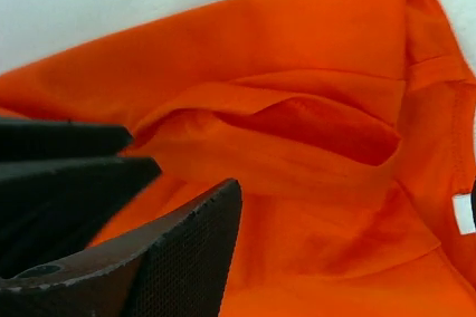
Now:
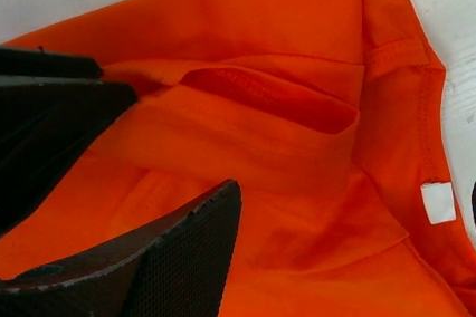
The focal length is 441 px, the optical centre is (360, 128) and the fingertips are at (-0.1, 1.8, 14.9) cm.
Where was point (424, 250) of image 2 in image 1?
[454, 259]
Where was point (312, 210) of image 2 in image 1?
[345, 217]
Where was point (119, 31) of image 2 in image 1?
[171, 42]
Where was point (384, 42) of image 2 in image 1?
[424, 59]
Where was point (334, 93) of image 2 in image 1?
[375, 107]
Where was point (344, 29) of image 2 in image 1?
[387, 47]
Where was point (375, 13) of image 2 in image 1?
[416, 31]
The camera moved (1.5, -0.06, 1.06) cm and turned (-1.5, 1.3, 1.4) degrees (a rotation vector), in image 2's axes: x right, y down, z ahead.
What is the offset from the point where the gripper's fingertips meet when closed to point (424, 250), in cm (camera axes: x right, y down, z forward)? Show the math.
Same point in image 1: (454, 259)
Lens distortion: small
Corrected for the turn = (454, 259) rotated by (1.5, -1.3, -1.4) degrees = (446, 244)
Parallax in x = 446 − 424 = 22 px
Pixels from centre = 446 − 360 = 86 px
Depth = (focal length × move right − pixels from centre × move ahead) ÷ parallax = (441 × 1.5 − 86 × 1.06) ÷ 22 = (661.5 − 91.16) ÷ 22 = 570.34 ÷ 22 = 25.9 cm
Right of the camera = (x − centre x) × depth ÷ focal length = (424 − 360) × 25.9 ÷ 441 = 3.8 cm
Down from the camera = (y − centre y) × depth ÷ focal length = (250 − 128) × 25.9 ÷ 441 = 7.2 cm
From the fingertips = (right, down, depth) − fingertips = (3.8, 7.2, 25.9) − (-0.1, 1.8, 14.9) = (3.9, 5.4, 11.0) cm
Would closing now pinch that exact spot? no
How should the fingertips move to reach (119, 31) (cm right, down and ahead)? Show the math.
Same point in image 1: (171, 42)
Lens distortion: small
Corrected for the turn = (171, 42) rotated by (1.5, -1.3, -1.4) degrees = (156, 34)
Parallax in x = 156 − 119 = 37 px
Pixels from centre = 156 − 360 = -204 px
Depth = (focal length × move right − pixels from centre × move ahead) ÷ parallax = (441 × 1.5 − (-204) × 1.06) ÷ 37 = (661.5 − (-216.24)) ÷ 37 = 877.74 ÷ 37 = 23.7 cm
Right of the camera ≈ -13.2 cm
Down from the camera ≈ -5.3 cm
From the fingertips = (right, down, depth) − fingertips = (-13.2, -5.3, 23.7) − (-0.1, 1.8, 14.9) = (-13.1, -7.1, 8.8) cm
Would closing now pinch that exact spot? no
